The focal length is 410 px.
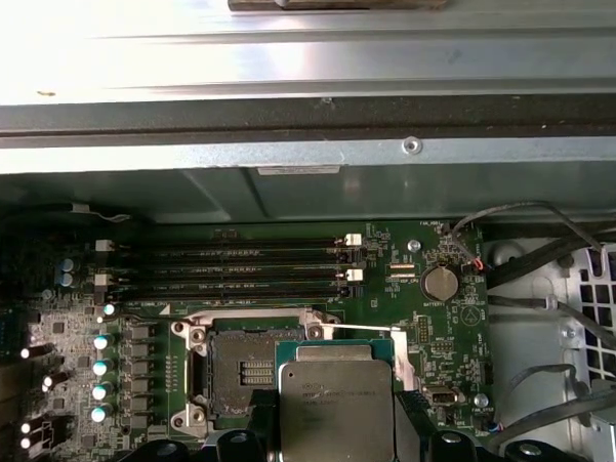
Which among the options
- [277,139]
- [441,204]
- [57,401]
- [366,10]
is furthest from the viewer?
[366,10]

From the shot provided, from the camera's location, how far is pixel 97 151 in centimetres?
10.6

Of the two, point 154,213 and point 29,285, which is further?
point 29,285

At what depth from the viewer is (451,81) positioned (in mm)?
284

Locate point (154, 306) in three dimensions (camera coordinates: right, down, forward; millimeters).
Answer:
(-95, 47, 247)

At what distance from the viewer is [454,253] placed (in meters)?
0.25

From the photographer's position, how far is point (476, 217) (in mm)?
247

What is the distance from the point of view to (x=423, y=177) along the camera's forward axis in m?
0.15

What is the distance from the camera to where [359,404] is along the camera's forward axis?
0.15 meters

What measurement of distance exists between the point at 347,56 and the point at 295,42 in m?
0.04

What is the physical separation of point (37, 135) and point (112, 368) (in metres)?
0.18

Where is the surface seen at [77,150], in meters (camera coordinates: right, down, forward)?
(-0.061, -0.021, 0.106)

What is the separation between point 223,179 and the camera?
0.15 meters

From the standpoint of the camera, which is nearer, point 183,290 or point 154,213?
point 154,213

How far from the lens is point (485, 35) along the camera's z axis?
0.946 feet

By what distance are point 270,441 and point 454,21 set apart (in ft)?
0.97

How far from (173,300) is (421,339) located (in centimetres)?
15.4
